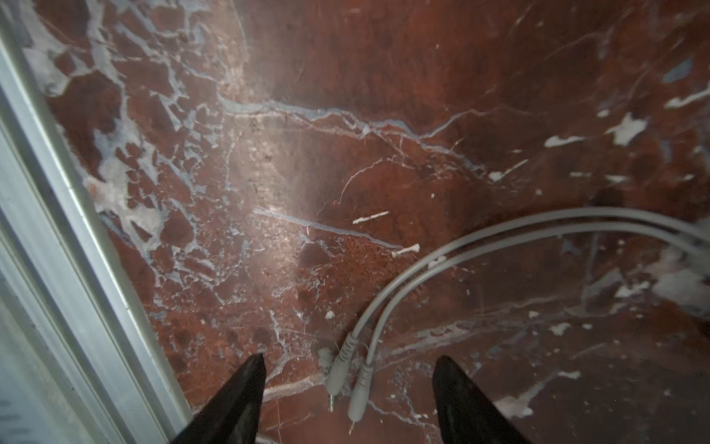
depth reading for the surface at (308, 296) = 12.0 cm.
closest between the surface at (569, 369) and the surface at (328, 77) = The surface at (328, 77).
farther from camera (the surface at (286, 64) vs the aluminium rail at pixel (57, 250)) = The aluminium rail at pixel (57, 250).
